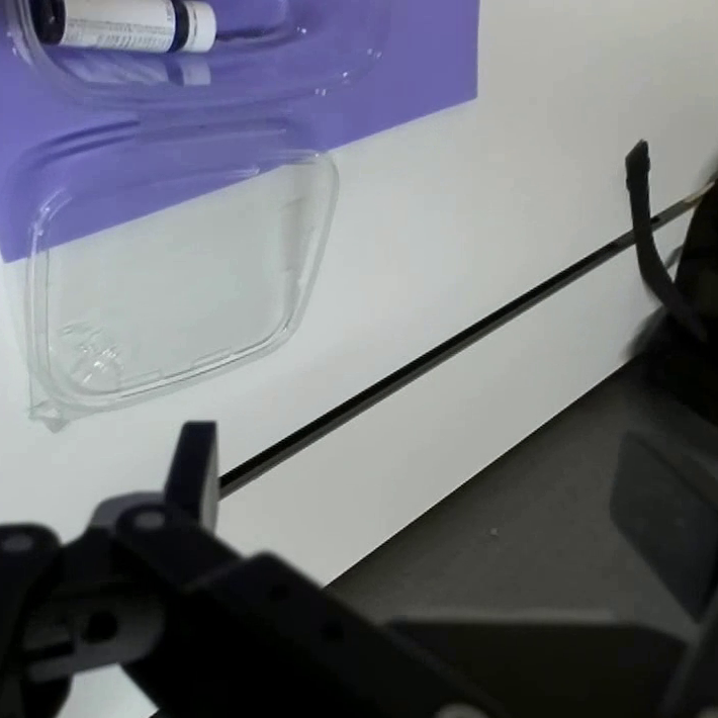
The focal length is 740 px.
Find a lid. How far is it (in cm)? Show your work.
Position in the image: (168, 296)
Endpoints: (166, 126), (195, 381)
Size in pixels = √((195 - 166)² + (381 - 126)²) = 257 px
Physical size ≈ 14.6 cm
Distance from the camera = focal length · physical size / size in pixels = 740 · 14.6 / 257 = 42.0 cm
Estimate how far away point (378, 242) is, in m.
0.49
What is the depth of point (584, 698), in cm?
8.4
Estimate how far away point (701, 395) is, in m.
0.73
